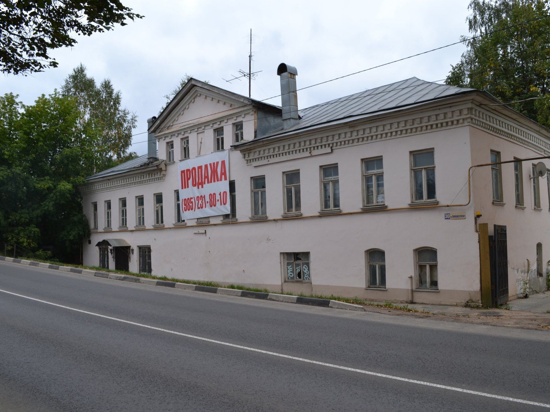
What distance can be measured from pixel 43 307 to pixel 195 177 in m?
11.6

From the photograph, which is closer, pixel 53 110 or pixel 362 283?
pixel 362 283

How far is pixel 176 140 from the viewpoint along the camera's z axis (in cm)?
2416

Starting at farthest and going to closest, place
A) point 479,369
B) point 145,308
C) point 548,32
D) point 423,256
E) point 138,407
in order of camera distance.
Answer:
point 548,32, point 423,256, point 145,308, point 479,369, point 138,407

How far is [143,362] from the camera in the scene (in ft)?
23.5

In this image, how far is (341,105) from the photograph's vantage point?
797 inches

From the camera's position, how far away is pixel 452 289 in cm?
1406

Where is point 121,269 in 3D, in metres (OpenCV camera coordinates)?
(-8.73, 3.62, 27.83)

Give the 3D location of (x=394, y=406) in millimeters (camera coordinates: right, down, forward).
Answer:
(1285, 2156, 5221)

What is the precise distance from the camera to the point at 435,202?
47.5ft

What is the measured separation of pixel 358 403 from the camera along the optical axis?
5320 millimetres

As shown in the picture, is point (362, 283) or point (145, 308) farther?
point (362, 283)

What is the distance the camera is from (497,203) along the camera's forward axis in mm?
15101

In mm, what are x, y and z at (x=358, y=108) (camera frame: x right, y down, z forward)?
(3148, -3661, 18224)

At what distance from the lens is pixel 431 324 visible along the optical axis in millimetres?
10703

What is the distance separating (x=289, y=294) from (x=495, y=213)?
7.18 meters

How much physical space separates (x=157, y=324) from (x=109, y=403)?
4.79 m

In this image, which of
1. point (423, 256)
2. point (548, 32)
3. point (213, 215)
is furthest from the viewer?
point (548, 32)

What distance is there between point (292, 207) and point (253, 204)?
2.18 m

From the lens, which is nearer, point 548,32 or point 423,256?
point 423,256

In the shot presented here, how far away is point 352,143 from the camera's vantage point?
16.6m

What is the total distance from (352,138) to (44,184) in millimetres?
20522

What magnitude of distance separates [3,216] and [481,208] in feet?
84.5
